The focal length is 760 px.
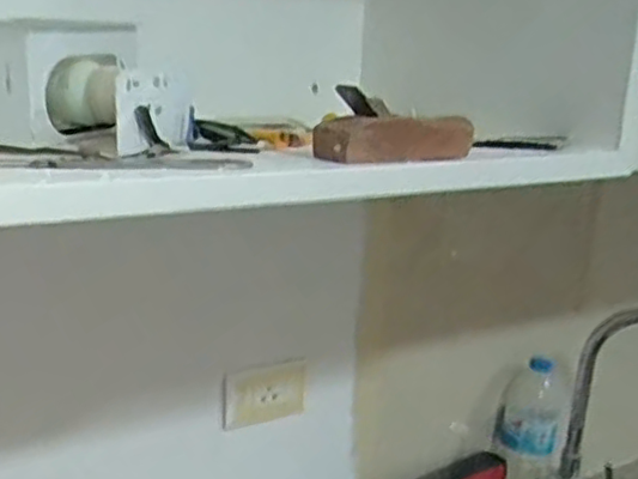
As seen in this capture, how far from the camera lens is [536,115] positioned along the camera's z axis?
0.84 meters

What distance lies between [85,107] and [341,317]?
536 mm

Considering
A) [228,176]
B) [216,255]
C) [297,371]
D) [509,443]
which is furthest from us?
[509,443]

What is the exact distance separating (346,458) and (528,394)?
13.05 inches

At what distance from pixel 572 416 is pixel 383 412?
0.969 feet

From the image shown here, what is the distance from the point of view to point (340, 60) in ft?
3.27

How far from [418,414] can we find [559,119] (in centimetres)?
68.1

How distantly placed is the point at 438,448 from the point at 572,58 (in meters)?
0.79

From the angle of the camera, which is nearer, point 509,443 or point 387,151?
point 387,151

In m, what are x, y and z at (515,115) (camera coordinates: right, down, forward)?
(0.211, -0.134, 0.882)

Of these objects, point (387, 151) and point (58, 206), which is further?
point (387, 151)

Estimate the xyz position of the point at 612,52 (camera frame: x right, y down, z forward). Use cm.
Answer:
(24.0, -15.4, 68.3)

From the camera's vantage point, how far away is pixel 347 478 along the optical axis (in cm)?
108.3

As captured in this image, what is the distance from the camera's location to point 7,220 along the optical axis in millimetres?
372

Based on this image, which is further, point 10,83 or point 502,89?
point 502,89

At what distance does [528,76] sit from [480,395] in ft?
2.20

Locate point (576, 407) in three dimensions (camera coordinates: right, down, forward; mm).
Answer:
(398, 265, 1237)

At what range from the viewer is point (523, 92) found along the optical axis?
848 mm

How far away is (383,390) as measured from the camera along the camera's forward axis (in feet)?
4.33

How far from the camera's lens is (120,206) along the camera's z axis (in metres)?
0.41

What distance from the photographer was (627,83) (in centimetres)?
67.3

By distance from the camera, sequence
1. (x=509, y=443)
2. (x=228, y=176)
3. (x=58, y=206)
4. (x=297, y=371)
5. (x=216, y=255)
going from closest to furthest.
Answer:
(x=58, y=206), (x=228, y=176), (x=216, y=255), (x=297, y=371), (x=509, y=443)

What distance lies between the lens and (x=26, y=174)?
40.2cm
